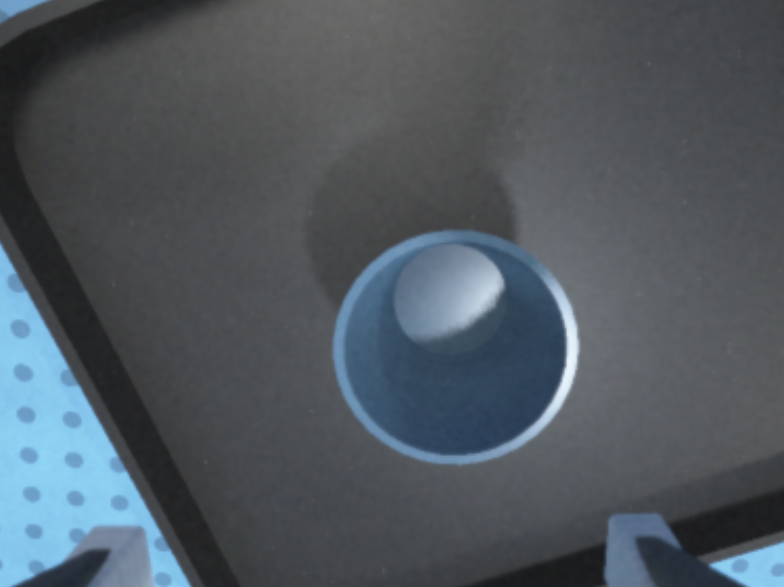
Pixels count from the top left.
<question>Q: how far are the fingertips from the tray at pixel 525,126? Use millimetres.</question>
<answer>~183 mm</answer>
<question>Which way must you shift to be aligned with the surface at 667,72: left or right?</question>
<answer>right</answer>
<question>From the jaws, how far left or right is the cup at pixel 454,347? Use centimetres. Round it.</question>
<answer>right: 2 cm</answer>
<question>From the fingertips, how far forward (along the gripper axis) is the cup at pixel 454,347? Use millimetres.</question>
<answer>~156 mm</answer>
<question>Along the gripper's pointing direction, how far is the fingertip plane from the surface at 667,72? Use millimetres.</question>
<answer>~158 mm</answer>
